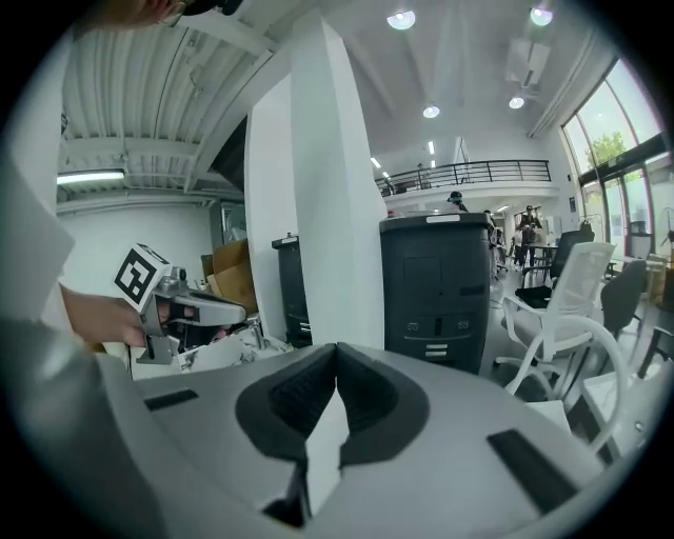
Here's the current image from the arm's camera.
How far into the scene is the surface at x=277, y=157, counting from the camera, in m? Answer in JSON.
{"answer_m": 1.260}
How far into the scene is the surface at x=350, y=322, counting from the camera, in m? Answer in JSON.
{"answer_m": 0.468}
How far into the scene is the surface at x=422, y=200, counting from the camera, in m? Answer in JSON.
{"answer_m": 4.852}
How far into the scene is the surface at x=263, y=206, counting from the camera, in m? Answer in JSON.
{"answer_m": 1.191}
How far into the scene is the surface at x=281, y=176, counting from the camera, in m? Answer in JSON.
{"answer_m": 1.319}
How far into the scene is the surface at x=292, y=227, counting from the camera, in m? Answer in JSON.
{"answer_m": 1.446}
